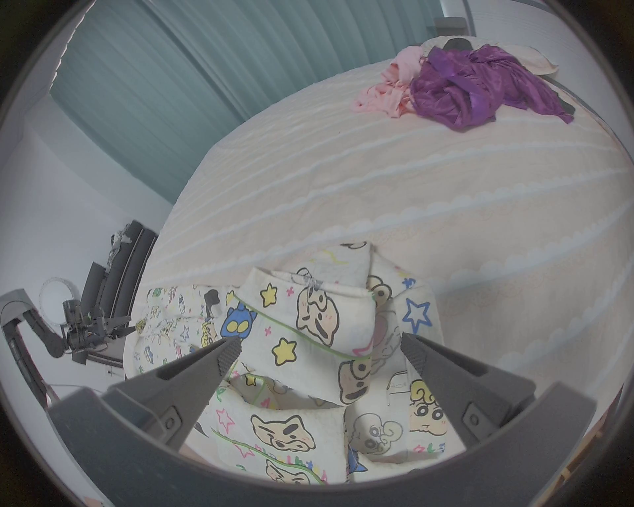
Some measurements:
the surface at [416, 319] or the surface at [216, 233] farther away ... surface at [216, 233]
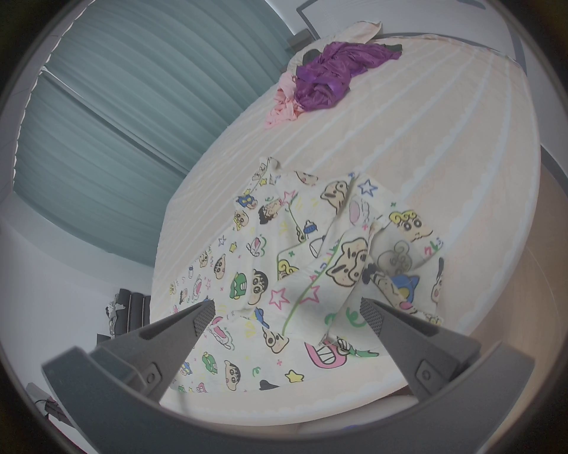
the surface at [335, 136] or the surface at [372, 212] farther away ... surface at [335, 136]
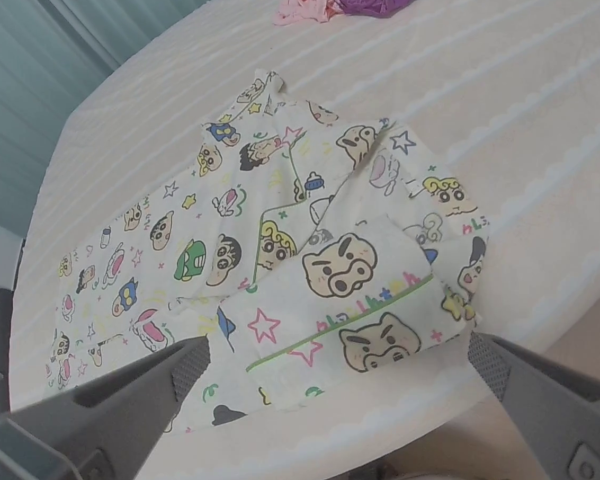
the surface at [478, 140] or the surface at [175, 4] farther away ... surface at [175, 4]
